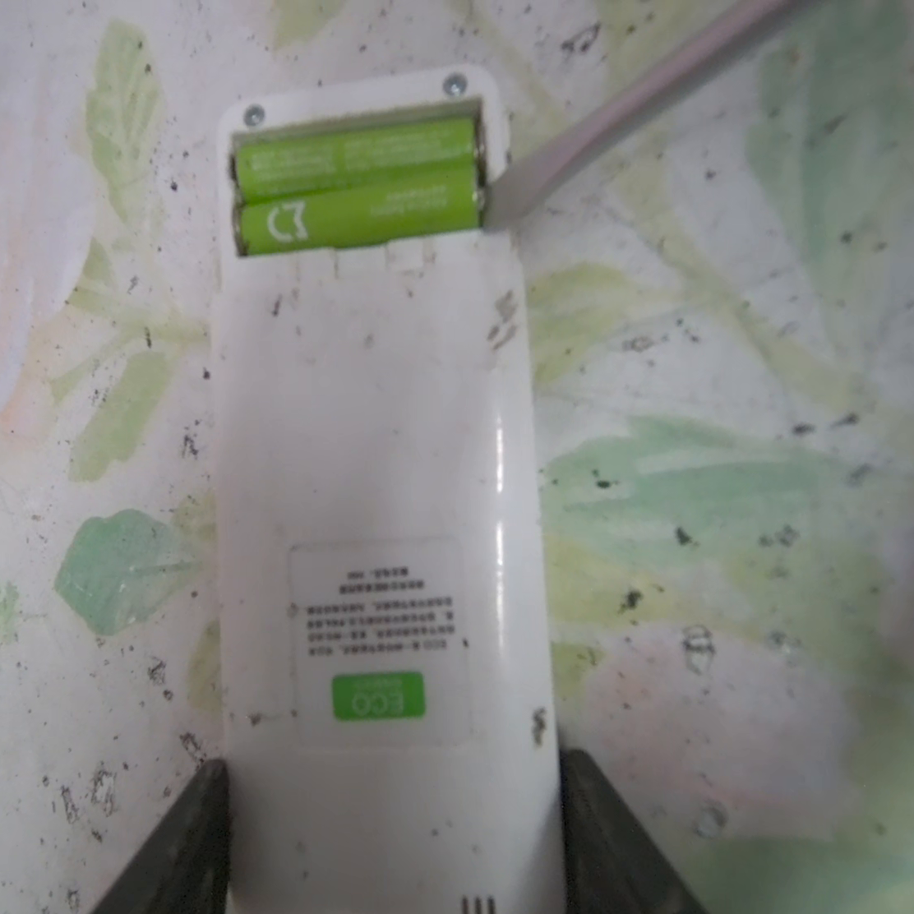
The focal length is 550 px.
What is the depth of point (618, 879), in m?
0.070
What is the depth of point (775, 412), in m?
0.088
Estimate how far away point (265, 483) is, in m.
0.090
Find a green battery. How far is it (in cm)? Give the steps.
Location: (293, 166)
Endpoints: (235, 174), (475, 136)
Size in the image = √((475 − 235)² + (174 − 136)²) = 243 px
True size ≈ 4.2 cm
Depth = focal length × true size / size in the image = 550 × 4.2 / 243 = 9.5 cm
